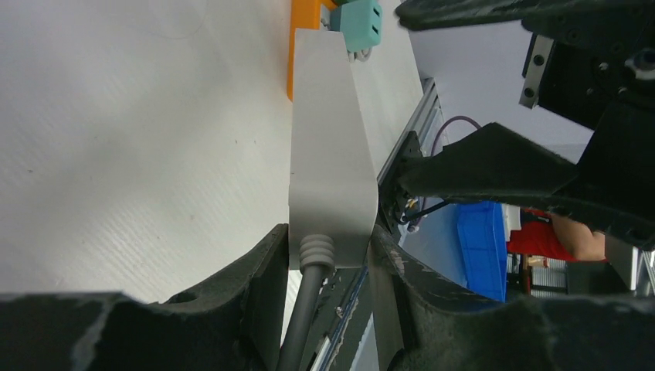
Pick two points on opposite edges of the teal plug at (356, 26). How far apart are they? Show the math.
Physical size ≈ 4.9 cm
Edge pixels: (330, 26), (381, 26)
Apparent size = 381 − 330 = 51 px
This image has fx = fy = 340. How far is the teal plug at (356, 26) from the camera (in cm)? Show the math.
Distance = focal length × physical size / apparent size = 340 × 4.9 / 51 = 32.7 cm
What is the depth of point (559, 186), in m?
0.17
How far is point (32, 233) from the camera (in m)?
0.16
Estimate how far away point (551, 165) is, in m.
0.18
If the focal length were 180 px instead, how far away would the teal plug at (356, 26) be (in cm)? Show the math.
Distance = focal length × physical size / apparent size = 180 × 4.9 / 51 = 17.3 cm
